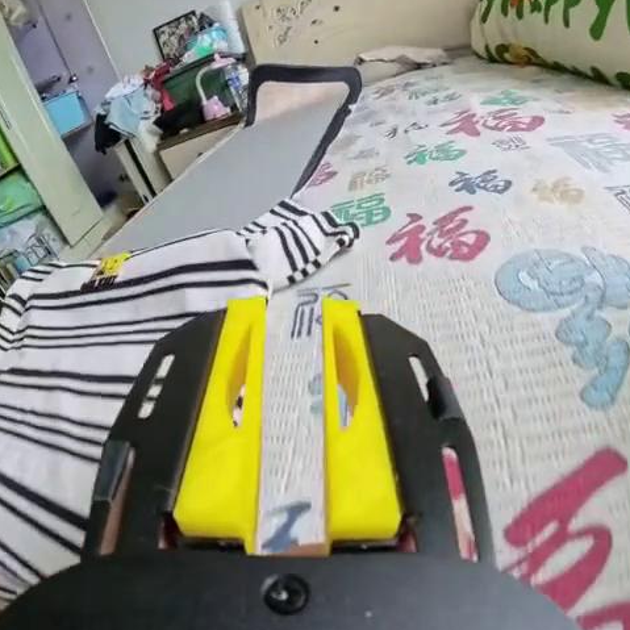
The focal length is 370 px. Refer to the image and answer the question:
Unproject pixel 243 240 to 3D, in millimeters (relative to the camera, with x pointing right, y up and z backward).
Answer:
(-85, 90, -429)

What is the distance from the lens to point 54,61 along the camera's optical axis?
2.056 meters

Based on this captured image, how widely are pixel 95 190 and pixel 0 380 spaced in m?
2.761

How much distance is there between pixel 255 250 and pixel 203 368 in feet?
1.141

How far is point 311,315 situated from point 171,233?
1.345ft

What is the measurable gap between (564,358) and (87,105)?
10.927 ft

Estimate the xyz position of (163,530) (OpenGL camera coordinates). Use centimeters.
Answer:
(-2.7, -3.9, -5.6)

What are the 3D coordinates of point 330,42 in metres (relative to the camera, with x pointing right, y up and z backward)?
(0.107, 1.513, -1.732)

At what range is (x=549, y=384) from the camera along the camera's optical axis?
242 mm

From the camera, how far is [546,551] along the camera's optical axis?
0.544ft

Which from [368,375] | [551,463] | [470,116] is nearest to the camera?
[368,375]

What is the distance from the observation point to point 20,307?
1.796 feet

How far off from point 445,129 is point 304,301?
0.552m

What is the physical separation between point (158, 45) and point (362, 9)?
1.406 meters

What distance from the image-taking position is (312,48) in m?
1.777

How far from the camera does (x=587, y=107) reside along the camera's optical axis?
0.622 metres

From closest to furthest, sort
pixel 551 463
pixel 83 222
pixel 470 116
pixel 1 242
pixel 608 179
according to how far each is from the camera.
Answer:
pixel 551 463, pixel 608 179, pixel 470 116, pixel 1 242, pixel 83 222

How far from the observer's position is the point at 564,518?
0.175 meters

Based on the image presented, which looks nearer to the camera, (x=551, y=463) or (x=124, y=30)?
(x=551, y=463)

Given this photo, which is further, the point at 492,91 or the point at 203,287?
the point at 492,91

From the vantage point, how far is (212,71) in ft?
5.600

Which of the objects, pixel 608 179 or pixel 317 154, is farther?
pixel 317 154

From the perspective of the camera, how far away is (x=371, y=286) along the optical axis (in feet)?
1.261
